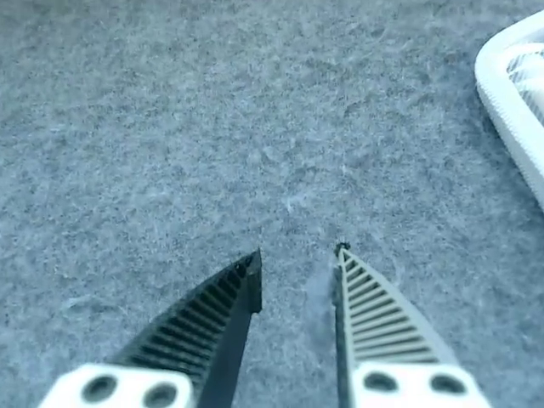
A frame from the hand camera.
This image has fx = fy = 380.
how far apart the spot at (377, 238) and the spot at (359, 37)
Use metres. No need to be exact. A straight line from the spot at (377, 238) to the spot at (359, 37) would be 0.10 metres long.
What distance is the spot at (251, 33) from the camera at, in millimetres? In camera coordinates, the spot at (251, 33) has a depth of 205 millimetres.
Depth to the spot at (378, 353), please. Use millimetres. The spot at (378, 353) appears at a camera distance of 82 millimetres.
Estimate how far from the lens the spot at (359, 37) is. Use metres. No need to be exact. The spot at (359, 37) has a depth from the camera of 0.20 metres.
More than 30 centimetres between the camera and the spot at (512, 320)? no
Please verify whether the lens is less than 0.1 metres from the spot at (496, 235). no
